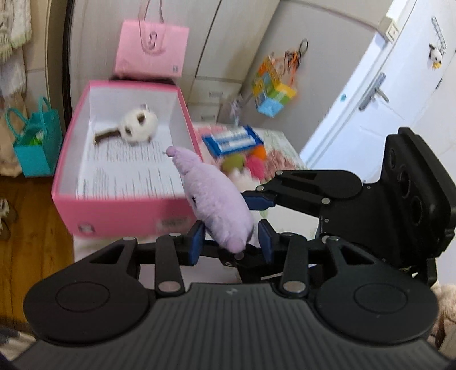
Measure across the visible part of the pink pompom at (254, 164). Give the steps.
True size ≈ 5.9 cm
Edge pixels: (248, 156), (264, 178)
Size in the image = √((264 - 248)² + (178 - 156)²) = 27 px
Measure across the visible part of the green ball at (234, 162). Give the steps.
True size ≈ 5.1 cm
Edge pixels: (221, 166), (244, 160)
Size in the image = √((244 - 221)² + (166 - 160)²) = 24 px
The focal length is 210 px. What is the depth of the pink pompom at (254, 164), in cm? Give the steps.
Distance = focal length × true size / size in the image = 210 × 5.9 / 27 = 45.9 cm
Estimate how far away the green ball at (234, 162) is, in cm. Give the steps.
Distance = focal length × true size / size in the image = 210 × 5.1 / 24 = 44.6 cm
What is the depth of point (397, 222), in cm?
11.9
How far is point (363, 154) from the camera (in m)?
1.164
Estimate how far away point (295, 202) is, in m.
0.184
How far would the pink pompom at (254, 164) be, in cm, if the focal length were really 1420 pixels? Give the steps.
Distance = focal length × true size / size in the image = 1420 × 5.9 / 27 = 310.3 cm
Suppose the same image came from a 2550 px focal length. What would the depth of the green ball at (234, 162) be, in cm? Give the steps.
Distance = focal length × true size / size in the image = 2550 × 5.1 / 24 = 541.9 cm
